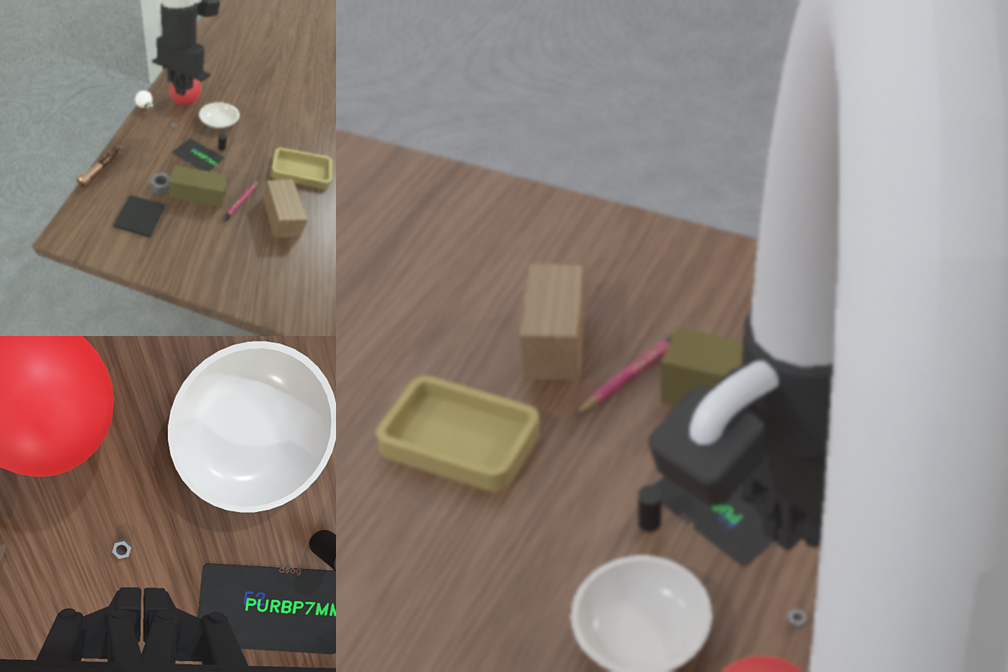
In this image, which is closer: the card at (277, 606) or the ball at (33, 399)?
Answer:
the ball
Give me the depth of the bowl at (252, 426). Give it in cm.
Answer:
19.6 centimetres
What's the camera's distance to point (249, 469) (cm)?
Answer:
20.1 centimetres
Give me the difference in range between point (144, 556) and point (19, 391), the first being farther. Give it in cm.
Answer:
8.8 centimetres
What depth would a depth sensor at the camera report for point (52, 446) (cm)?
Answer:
13.8 centimetres
